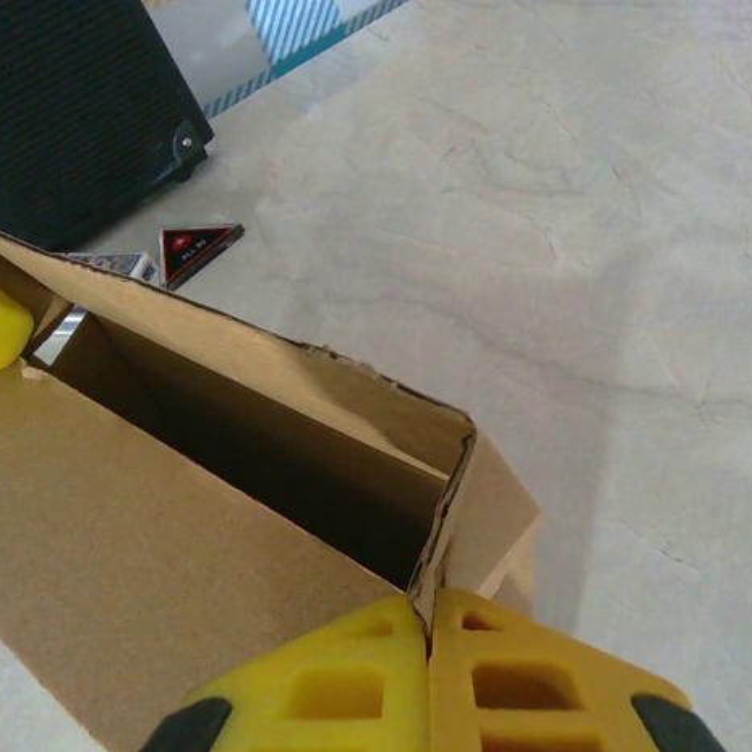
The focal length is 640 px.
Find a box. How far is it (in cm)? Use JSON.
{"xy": [154, 506], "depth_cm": 13.4}
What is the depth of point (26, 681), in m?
0.29
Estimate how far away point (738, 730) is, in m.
0.21
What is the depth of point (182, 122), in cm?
46.4
